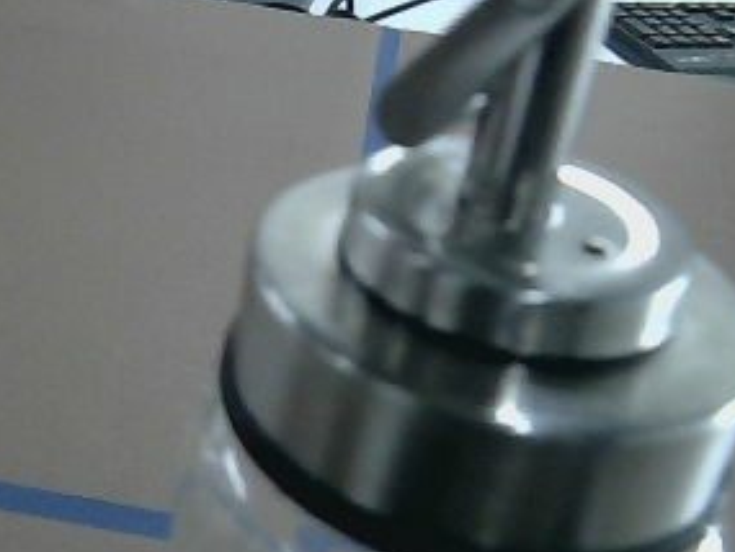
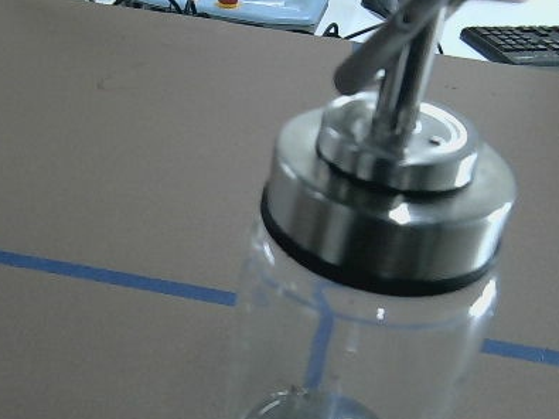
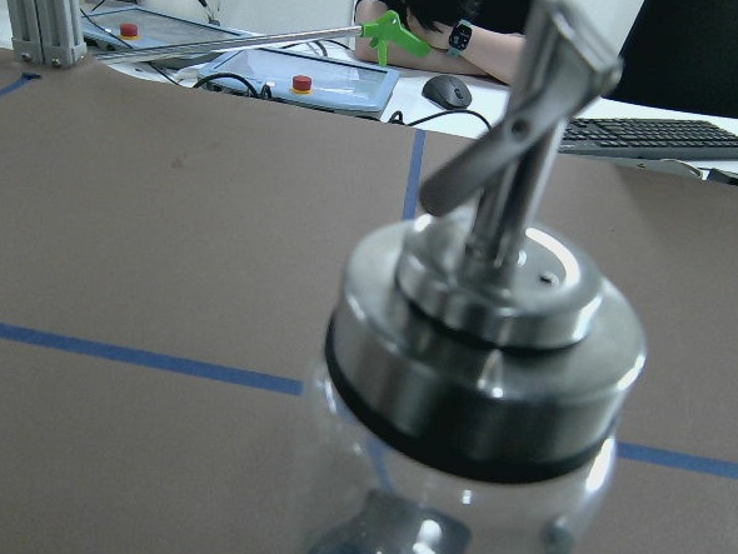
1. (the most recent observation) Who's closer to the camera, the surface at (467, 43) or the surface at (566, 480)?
the surface at (566, 480)
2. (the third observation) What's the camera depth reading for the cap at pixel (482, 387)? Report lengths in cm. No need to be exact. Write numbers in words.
eight centimetres
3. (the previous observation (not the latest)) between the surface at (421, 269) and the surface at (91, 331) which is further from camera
the surface at (91, 331)
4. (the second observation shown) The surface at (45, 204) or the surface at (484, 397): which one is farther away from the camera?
the surface at (45, 204)
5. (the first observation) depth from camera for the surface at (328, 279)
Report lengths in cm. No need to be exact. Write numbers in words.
eleven centimetres
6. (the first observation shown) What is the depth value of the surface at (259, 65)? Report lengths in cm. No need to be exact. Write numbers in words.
fifty-nine centimetres
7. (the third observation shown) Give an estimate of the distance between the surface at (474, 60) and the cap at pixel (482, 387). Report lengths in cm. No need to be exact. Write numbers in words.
one hundred eighteen centimetres
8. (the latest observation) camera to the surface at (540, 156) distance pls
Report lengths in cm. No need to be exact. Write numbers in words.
eight centimetres
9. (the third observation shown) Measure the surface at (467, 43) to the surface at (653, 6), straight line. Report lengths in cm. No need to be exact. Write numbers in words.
fifty-four centimetres
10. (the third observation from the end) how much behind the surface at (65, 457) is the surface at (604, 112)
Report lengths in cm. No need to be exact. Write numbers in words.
twenty-eight centimetres
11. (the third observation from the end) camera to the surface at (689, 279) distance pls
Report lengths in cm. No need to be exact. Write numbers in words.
twelve centimetres
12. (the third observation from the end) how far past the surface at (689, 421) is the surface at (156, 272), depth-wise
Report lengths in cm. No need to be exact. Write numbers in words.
thirty-one centimetres
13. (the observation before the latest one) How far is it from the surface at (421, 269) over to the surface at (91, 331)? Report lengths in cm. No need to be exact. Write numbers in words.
twenty-two centimetres
